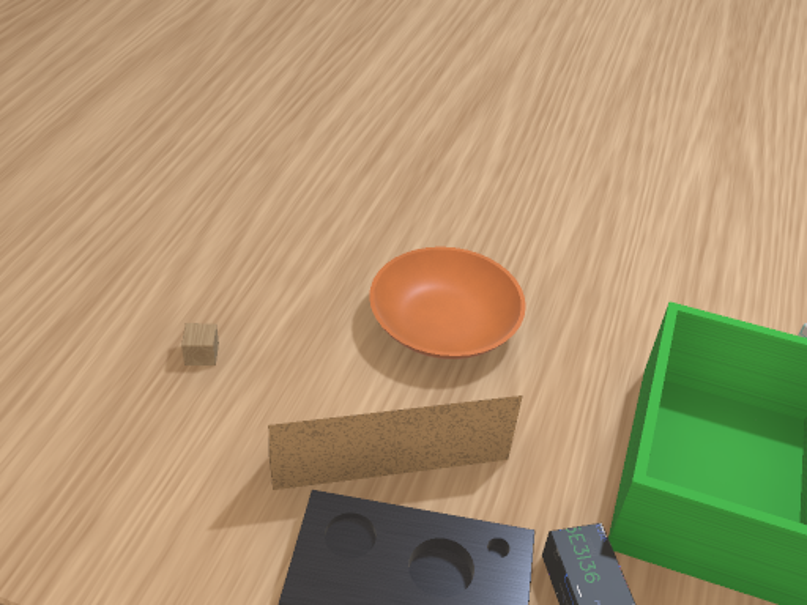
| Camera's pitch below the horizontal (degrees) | 44 deg |
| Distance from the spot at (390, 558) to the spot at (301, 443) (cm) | 7.7 centimeters |
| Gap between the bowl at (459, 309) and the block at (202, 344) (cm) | 9.9 centimeters |
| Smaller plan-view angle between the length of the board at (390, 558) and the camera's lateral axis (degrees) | 10 deg |
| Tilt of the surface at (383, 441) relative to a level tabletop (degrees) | 90 deg |
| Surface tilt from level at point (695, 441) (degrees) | 0 deg |
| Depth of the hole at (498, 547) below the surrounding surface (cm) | 0.8 centimeters |
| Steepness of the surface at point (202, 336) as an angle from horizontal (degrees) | 1 deg |
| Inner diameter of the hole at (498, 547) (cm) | 1.2 centimeters |
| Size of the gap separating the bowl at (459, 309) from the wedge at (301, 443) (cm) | 4.6 centimeters |
